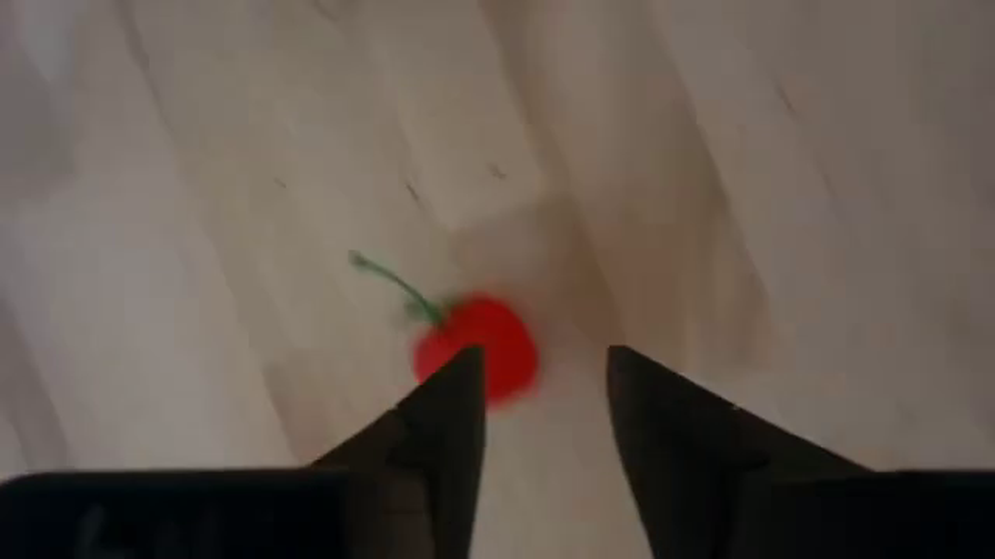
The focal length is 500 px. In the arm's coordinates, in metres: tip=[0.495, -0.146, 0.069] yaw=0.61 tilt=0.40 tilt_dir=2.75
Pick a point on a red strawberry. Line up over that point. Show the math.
Red strawberry: at (478, 320)
Going straight down, the gripper lands at: (574, 334)
Offset right in the image ≈ -0.034 m
Offset up in the image ≈ 0.004 m
Image right, in the arm's axes = (cos(yaw), sin(yaw)) = (cos(0.61), sin(0.61)) = (0.820, 0.573)
Image up, in the arm's axes = (-sin(yaw), cos(yaw)) = (-0.573, 0.820)
Move = offset right × image right + offset up × image up = -0.034 × (0.820, 0.573) + 0.004 × (-0.573, 0.820) = (-0.030, -0.016) m
New position = tip + move = (0.495, -0.146) + (-0.030, -0.016) = (0.465, -0.162) m
Distance to move = √((-0.030)² + (-0.016)²) = 0.034 m
Lined up already (within 0.02 m)? 0.034 ≥ 0.02, so no
